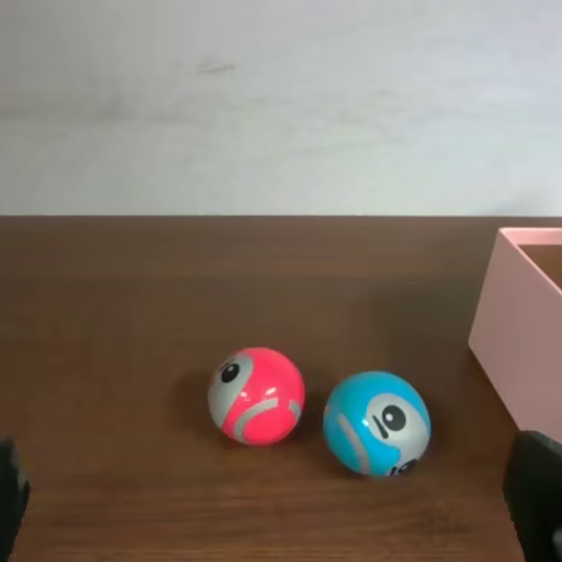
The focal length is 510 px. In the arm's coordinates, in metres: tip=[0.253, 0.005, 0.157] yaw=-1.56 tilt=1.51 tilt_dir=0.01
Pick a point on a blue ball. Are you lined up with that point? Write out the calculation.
Blue ball: at (378, 422)
Spot straight below the gripper: below the picture
Error right in the picture ≈ 0.059 m
Error up in the picture ≈ 0.128 m
Picture right, in the arm's axes = (cos(yaw), sin(yaw)) = (cos(-1.56), sin(-1.56)) = (0.011, -1.000)
Picture up, in the arm's axes = (-sin(yaw), cos(yaw)) = (1.000, 0.011)
Move = error right × picture right + error up × picture up = 0.059 × (0.011, -1.000) + 0.128 × (1.000, 0.011) = (0.129, -0.058) m
Target = tip + move = (0.253, 0.005) + (0.129, -0.058) = (0.382, -0.053) m
Length of the move = √(0.129² + (-0.058)²) = 0.141 m
Lined up (within 0.02 m)? 0.141 ≥ 0.02, so no
